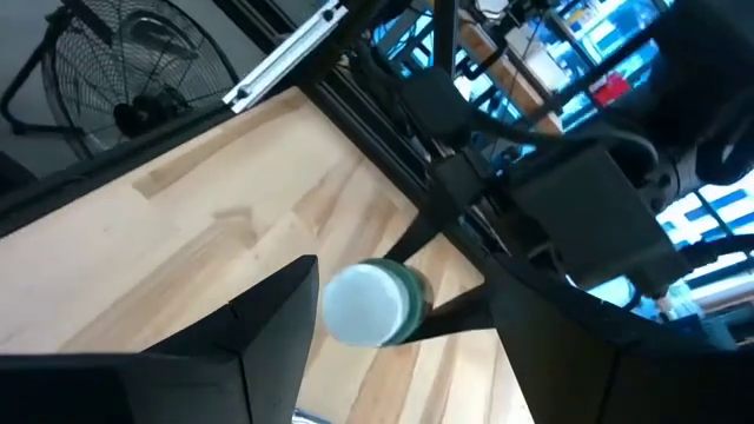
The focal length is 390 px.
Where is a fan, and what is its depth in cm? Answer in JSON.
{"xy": [137, 68], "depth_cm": 87.5}
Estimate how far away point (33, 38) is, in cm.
111.9
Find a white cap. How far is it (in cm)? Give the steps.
Location: (365, 298)
Edge pixels: (366, 264), (366, 345)
Span in the image = 345 − 264 = 81 px
Actual span ≈ 2.5 cm
Depth = focal length × actual span ÷ span in the image = 390 × 2.5 ÷ 81 = 12.0 cm
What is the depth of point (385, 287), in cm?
12.0
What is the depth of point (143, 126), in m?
0.912
